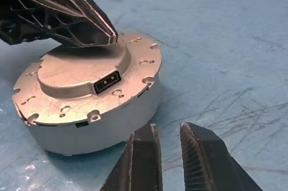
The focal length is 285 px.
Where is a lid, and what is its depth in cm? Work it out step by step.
Position in the image: (85, 74)
Opposite edges: (17, 111), (159, 82)
Apparent span = √((159 - 17)² + (111 - 82)²) = 145 px
Real span ≈ 8.5 cm
Distance = focal length · real span / apparent span = 285 · 8.5 / 145 = 16.7 cm
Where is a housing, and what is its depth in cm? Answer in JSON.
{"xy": [98, 123], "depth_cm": 15.1}
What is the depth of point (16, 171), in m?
0.175
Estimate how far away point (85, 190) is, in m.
0.156
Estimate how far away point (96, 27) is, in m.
0.164
